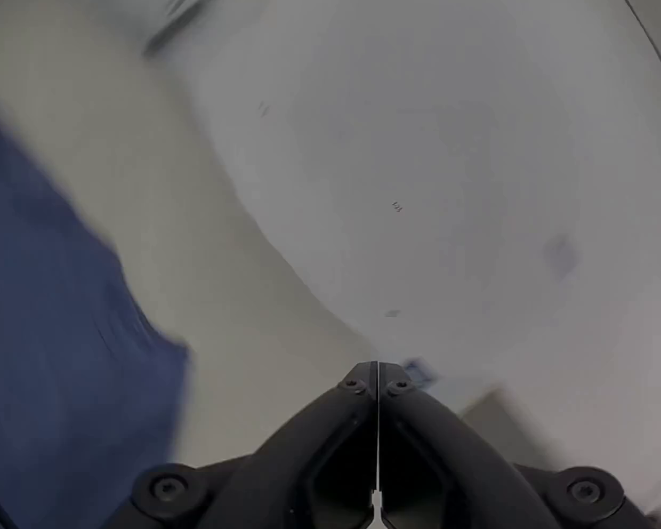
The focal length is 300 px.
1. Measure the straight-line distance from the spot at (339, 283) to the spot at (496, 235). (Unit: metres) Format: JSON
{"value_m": 0.68}
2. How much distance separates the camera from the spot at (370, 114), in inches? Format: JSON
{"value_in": 42}
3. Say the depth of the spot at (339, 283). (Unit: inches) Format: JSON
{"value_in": 48}
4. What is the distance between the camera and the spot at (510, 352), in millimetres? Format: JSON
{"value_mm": 1230}
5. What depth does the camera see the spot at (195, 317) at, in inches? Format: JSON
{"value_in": 49}
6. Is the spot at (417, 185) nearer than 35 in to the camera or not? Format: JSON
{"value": false}
